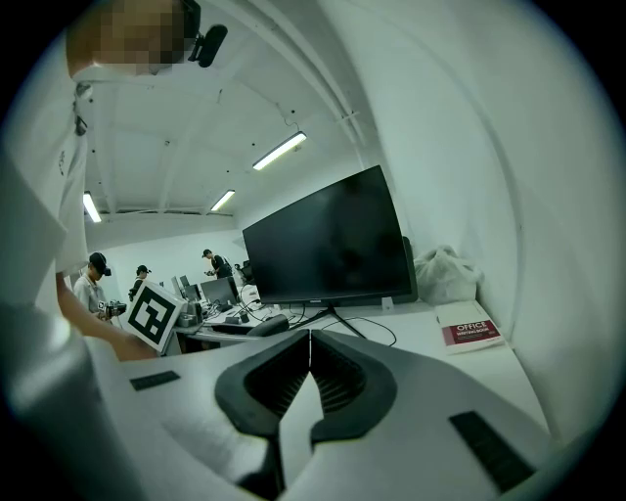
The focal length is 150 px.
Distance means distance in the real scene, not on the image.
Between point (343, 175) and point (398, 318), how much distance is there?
303.5cm

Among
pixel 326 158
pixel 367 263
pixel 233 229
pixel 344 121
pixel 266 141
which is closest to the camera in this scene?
pixel 367 263

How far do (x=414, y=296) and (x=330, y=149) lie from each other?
3366 mm

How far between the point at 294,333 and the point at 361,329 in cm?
41.0

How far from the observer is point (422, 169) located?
744 mm

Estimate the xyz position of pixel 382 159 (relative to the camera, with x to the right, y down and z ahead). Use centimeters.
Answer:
(137.9, -187.8, 248.8)

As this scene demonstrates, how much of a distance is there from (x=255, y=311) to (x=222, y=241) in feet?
14.813

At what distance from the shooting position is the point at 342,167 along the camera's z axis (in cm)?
277.1

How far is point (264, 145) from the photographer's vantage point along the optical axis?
254.4 cm

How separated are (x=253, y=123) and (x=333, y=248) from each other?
2910 mm

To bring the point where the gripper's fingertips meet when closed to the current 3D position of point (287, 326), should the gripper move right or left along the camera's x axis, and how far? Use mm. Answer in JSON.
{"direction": "left", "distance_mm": 34}

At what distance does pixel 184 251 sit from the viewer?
343.1 centimetres

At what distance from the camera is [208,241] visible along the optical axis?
160.24 inches

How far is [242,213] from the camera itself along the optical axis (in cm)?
442.4

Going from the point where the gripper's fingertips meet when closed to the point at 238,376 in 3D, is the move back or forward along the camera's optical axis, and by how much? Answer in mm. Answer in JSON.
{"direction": "back", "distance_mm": 59}

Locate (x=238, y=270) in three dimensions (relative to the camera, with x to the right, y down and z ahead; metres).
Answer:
(-1.946, 0.412, 3.584)

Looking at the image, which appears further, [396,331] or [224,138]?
[224,138]

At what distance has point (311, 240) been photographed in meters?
0.468

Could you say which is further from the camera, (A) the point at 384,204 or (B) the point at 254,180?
(B) the point at 254,180

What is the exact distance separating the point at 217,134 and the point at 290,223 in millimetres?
2893

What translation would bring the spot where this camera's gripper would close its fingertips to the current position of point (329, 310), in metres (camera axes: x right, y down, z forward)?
(0.070, 0.171, 0.462)

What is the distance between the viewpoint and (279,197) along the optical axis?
143.32 inches

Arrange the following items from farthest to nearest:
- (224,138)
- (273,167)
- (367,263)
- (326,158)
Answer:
(273,167) > (326,158) > (224,138) > (367,263)

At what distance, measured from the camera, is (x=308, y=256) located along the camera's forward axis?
484mm

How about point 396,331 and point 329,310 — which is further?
point 329,310

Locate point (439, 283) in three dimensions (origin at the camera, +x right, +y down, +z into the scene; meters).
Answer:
(0.411, 0.093, 0.392)

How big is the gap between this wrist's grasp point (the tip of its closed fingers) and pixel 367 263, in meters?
0.332
